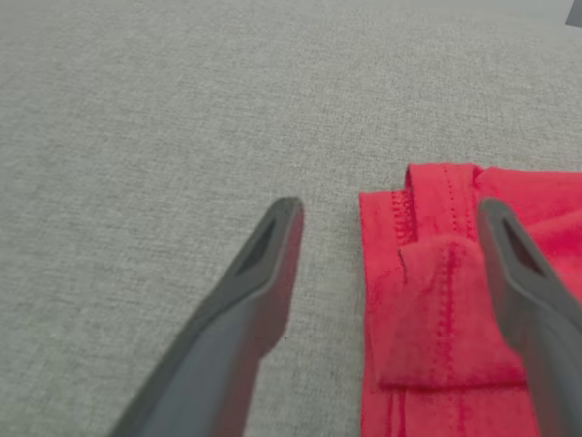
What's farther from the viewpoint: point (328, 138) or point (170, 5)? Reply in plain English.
Given point (328, 138) and point (170, 5), the farther one from the lens is point (170, 5).
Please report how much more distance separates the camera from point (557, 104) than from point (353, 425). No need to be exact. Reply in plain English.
Seen from the camera, point (557, 104) lies further off than point (353, 425) by about 94 mm.
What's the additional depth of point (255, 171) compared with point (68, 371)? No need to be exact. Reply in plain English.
Subtracting the depth of point (68, 371) from that of point (255, 171) gives 48 mm.
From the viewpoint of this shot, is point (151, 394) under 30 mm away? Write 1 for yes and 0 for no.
0
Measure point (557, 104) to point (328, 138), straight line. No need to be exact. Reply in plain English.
The straight-line distance between point (557, 104) and point (328, 138) is 131 mm.
